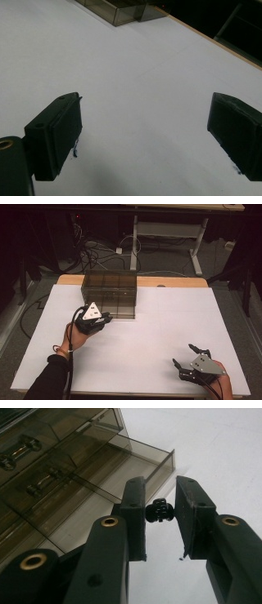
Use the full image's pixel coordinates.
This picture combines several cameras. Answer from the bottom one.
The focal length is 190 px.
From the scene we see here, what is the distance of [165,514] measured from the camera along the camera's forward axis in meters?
0.10

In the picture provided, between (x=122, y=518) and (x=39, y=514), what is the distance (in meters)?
0.18

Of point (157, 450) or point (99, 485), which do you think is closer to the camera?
point (157, 450)

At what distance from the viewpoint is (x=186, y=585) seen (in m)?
0.15

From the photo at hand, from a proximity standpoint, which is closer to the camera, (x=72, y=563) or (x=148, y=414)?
(x=72, y=563)

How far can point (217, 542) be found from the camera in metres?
0.07

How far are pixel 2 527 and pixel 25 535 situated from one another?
0.04m

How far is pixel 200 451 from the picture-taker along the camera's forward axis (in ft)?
0.79

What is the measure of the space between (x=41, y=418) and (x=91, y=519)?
104 millimetres

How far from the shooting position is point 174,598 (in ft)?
0.49

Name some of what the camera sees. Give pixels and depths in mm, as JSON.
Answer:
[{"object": "open drawer", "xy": [139, 465], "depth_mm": 247}]

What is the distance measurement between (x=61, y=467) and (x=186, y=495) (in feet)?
0.49

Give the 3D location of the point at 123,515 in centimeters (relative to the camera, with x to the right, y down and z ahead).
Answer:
(-0.3, 0.4, 8.2)

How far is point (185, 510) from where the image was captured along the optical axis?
0.09m

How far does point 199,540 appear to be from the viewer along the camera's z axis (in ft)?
0.27

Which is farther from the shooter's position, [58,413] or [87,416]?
[87,416]

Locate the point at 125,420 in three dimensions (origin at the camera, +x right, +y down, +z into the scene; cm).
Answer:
(-0.8, -14.4, 32.4)

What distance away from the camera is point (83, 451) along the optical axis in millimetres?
213
